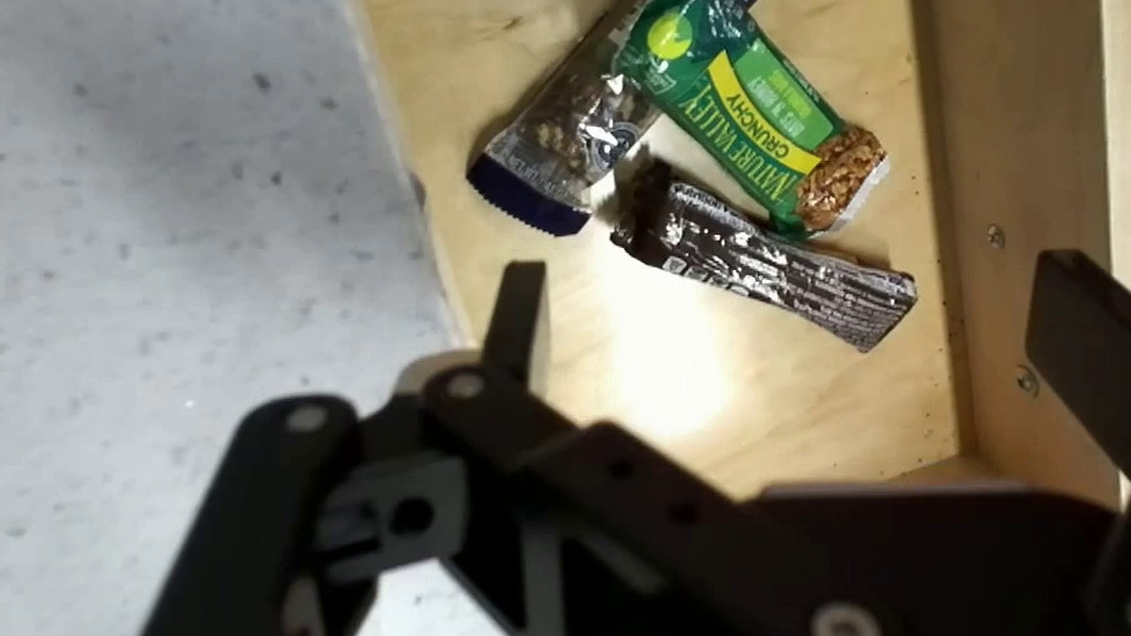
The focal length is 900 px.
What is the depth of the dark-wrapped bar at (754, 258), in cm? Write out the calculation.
Real span ≈ 12.1 cm
Edge pixels: (616, 194), (896, 325)
Span in the image = √((896 − 616)² + (325 − 194)²) = 309 px
Depth = focal length × real span / span in the image = 900 × 12.1 / 309 = 35.2 cm
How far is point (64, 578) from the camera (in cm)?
16.5
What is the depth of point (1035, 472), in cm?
36.4
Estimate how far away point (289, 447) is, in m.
0.100
